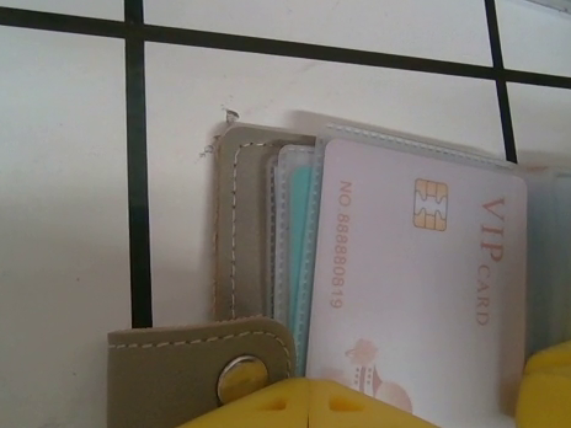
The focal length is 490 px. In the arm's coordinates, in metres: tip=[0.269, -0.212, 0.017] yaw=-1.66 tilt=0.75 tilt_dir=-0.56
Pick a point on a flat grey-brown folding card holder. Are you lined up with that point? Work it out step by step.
Flat grey-brown folding card holder: pixel (236, 224)
Where the gripper would land, going straight down: (290, 396)
Error right in the picture ≈ -0.012 m
Error up in the picture ≈ 0.036 m
Picture right, in the arm's axes = (cos(yaw), sin(yaw)) = (cos(-1.66), sin(-1.66)) = (-0.089, -0.996)
Picture up, in the arm's axes = (-sin(yaw), cos(yaw)) = (0.996, -0.089)
Move = error right · picture right + error up · picture up = -0.012 · (-0.089, -0.996) + 0.036 · (0.996, -0.089) = (0.037, 0.009) m
Target = tip + move = (0.269, -0.212) + (0.037, 0.009) = (0.306, -0.203) m
Length of the move = √(0.037² + 0.009²) = 0.038 m
Lined up (within 0.02 m)? 0.038 ≥ 0.02, so no
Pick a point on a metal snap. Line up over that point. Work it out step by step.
Metal snap: pixel (241, 379)
Where the gripper would land, going straight down: (290, 396)
Error right in the picture ≈ -0.015 m
Error up in the picture ≈ 0.006 m
Picture right, in the arm's axes = (cos(yaw), sin(yaw)) = (cos(-1.66), sin(-1.66)) = (-0.089, -0.996)
Picture up, in the arm's axes = (-sin(yaw), cos(yaw)) = (0.996, -0.089)
Move = error right · picture right + error up · picture up = -0.015 · (-0.089, -0.996) + 0.006 · (0.996, -0.089) = (0.007, 0.014) m
Target = tip + move = (0.269, -0.212) + (0.007, 0.014) = (0.276, -0.198) m
Length of the move = √(0.007² + 0.014²) = 0.016 m
Lined up to begin with (within 0.02 m)? 0.016 < 0.02, so yes
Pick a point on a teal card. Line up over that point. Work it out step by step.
Teal card: pixel (302, 236)
Where the gripper would land, going straight down: (290, 396)
Error right in the picture ≈ 0.000 m
Error up in the picture ≈ 0.033 m
Picture right, in the arm's axes = (cos(yaw), sin(yaw)) = (cos(-1.66), sin(-1.66)) = (-0.089, -0.996)
Picture up, in the arm's axes = (-sin(yaw), cos(yaw)) = (0.996, -0.089)
Move = error right · picture right + error up · picture up = 0.000 · (-0.089, -0.996) + 0.033 · (0.996, -0.089) = (0.033, -0.003) m
Target = tip + move = (0.269, -0.212) + (0.033, -0.003) = (0.302, -0.215) m
Length of the move = √(0.033² + (-0.003)²) = 0.033 m
Lined up to begin with (within 0.02 m)? 0.033 ≥ 0.02, so no
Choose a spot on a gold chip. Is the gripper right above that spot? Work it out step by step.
Gold chip: pixel (431, 206)
Where the gripper would land, going straight down: (290, 396)
Error right in the picture ≈ 0.028 m
Error up in the picture ≈ 0.041 m
Picture right, in the arm's axes = (cos(yaw), sin(yaw)) = (cos(-1.66), sin(-1.66)) = (-0.089, -0.996)
Picture up, in the arm's axes = (-sin(yaw), cos(yaw)) = (0.996, -0.089)
Move = error right · picture right + error up · picture up = 0.028 · (-0.089, -0.996) + 0.041 · (0.996, -0.089) = (0.038, -0.032) m
Target = tip + move = (0.269, -0.212) + (0.038, -0.032) = (0.307, -0.244) m
Length of the move = √(0.038² + (-0.032)²) = 0.050 m
Lined up (within 0.02 m)? 0.050 ≥ 0.02, so no
